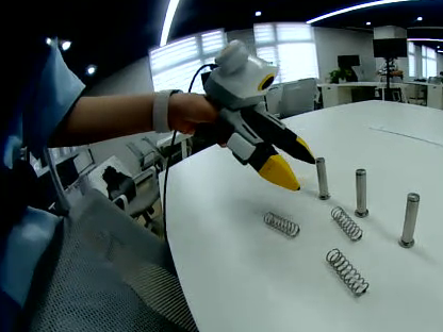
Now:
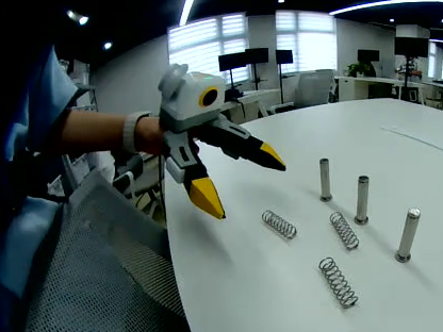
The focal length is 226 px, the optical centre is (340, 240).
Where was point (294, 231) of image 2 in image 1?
[297, 229]
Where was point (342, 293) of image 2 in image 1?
[352, 281]
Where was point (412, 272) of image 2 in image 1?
[418, 256]
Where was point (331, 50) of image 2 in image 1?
[311, 59]
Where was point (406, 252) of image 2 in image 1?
[409, 238]
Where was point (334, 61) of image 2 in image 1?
[315, 69]
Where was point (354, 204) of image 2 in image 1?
[353, 199]
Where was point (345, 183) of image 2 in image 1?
[341, 181]
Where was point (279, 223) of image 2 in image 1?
[281, 224]
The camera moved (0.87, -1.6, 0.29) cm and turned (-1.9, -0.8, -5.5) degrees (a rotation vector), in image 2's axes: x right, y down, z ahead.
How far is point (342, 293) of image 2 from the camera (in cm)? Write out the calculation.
Match in image 1: (352, 281)
Lens distortion: small
With the camera's turn undone = (352, 281) rotated by (1.9, 0.8, 5.5) degrees = (351, 274)
Shift in y = 274 - 293 = -19 px
Pixels from centre = 274 - 240 = 34 px
Depth = (focal length * move down - pixels from centre * move ahead) / shift = (226 * (-1.6) - 34 * 0.29) / (-19) = (-361.6 - 9.86) / (-19) = -371.46 / (-19) = 19.6 cm
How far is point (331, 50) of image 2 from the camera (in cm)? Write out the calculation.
Match in image 1: (311, 59)
Lens distortion: too large to triangulate
Depth by eye ≈ 371.5 cm
